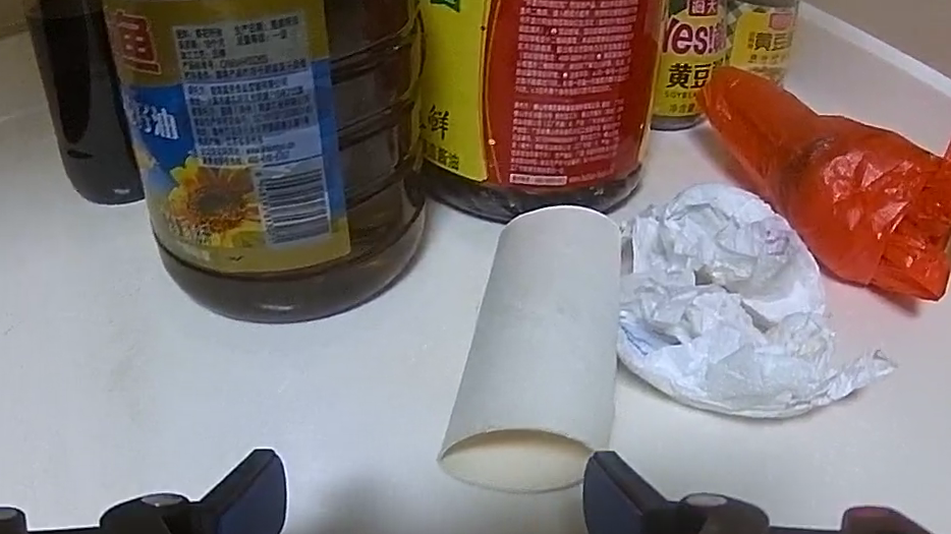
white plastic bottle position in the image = no white plastic bottle in this image
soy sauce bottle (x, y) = (550,44)
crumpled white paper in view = yes
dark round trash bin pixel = not in the image
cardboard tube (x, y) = (538,350)
